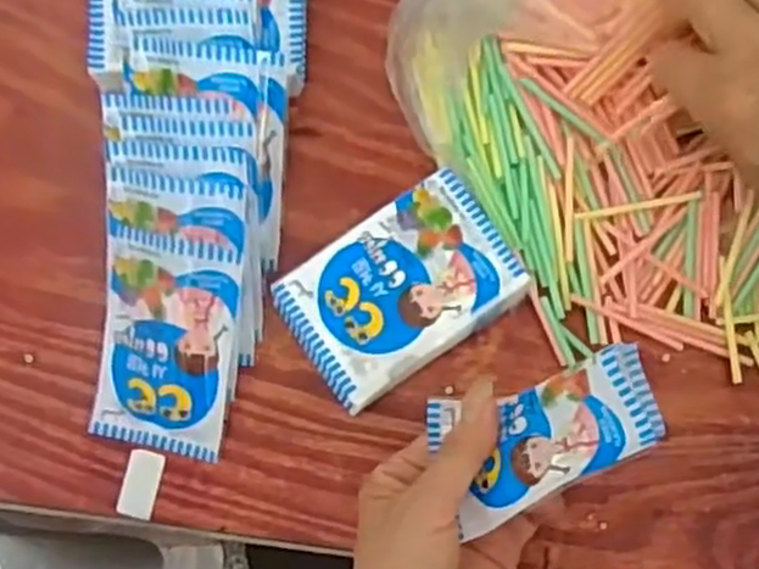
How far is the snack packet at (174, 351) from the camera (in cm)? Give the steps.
Opposite edges: (178, 255), (157, 451)
Actual size ≈ 9.4 cm
Size in pixels = √((178 − 157)² + (451 − 255)²) = 197 px
Focal length ≈ 900 px
Depth = focal length × actual size ÷ size in pixels = 900 × 9.4 ÷ 197 = 42.9 cm
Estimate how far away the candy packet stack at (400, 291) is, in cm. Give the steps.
Opposite edges: (304, 354), (493, 224)
Actual size ≈ 11.1 cm
Size in pixels = √((493 − 304)² + (354 − 224)²) = 229 px
Depth = focal length × actual size ÷ size in pixels = 900 × 11.1 ÷ 229 = 43.6 cm
